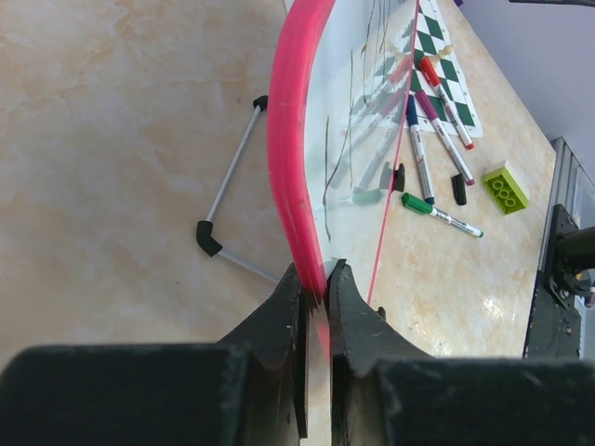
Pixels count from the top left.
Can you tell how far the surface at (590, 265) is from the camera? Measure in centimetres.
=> 57.0 cm.
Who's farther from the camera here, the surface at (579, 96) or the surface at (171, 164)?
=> The surface at (579, 96).
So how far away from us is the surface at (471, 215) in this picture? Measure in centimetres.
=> 50.7 cm.
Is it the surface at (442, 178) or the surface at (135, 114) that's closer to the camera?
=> The surface at (135, 114).
